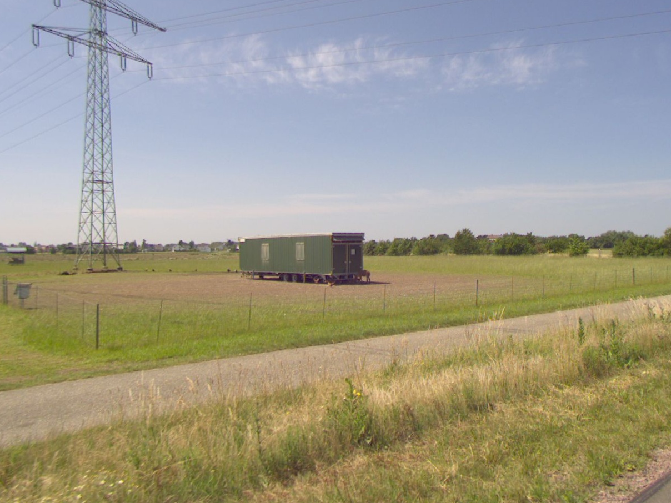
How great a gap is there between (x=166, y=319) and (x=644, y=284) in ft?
89.9

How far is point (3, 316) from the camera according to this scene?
1868 centimetres

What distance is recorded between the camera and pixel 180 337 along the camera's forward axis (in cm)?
1415

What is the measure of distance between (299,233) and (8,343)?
27.4 m

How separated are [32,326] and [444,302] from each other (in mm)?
14836

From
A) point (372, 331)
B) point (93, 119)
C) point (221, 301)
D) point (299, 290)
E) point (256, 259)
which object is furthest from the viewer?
point (93, 119)

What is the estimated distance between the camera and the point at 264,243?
43.2 metres

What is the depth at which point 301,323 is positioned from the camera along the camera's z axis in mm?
16287

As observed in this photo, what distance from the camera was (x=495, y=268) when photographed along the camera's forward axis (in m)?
51.6

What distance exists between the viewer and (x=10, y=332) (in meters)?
15.3

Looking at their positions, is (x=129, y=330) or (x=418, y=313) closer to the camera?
(x=129, y=330)

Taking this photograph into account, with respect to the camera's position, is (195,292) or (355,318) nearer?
(355,318)

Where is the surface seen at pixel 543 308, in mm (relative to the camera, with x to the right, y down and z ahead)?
(7629, 2011, 20298)

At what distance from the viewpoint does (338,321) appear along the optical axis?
17.0m

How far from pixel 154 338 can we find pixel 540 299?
17250 millimetres

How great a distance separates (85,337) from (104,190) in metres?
50.6

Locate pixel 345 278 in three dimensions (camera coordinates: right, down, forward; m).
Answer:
(0.71, 1.77, 37.96)

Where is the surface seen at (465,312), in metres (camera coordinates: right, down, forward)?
(4.39, 1.97, 18.68)

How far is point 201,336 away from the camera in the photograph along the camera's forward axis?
14.2 metres

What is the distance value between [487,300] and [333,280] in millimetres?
15657

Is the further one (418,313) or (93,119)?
(93,119)

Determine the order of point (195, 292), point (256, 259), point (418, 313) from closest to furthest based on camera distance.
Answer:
point (418, 313)
point (195, 292)
point (256, 259)

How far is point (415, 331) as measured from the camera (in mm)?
15455
